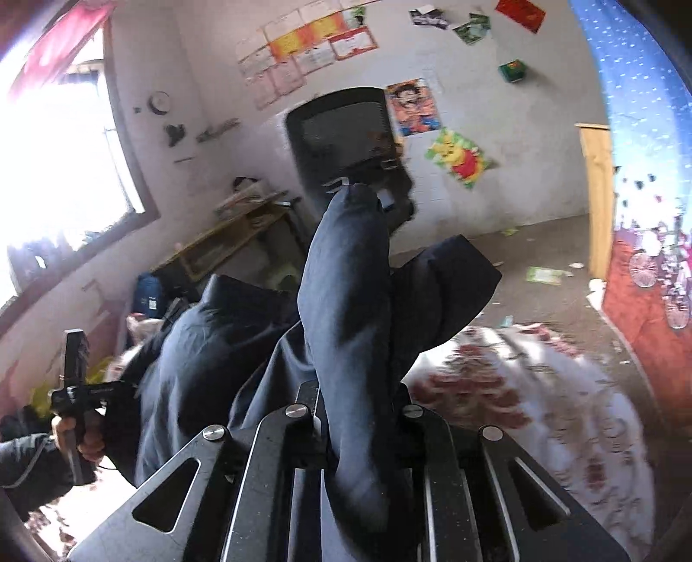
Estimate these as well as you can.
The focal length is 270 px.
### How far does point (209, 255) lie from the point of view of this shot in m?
1.11 m

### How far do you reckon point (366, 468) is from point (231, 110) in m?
2.23 m

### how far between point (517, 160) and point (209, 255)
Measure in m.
1.89 m

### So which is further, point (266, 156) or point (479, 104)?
Point (266, 156)

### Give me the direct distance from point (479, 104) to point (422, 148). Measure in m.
0.51 m

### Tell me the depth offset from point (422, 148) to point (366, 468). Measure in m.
-1.39 m

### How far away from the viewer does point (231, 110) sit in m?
1.52 m

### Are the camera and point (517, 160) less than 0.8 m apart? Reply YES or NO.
NO

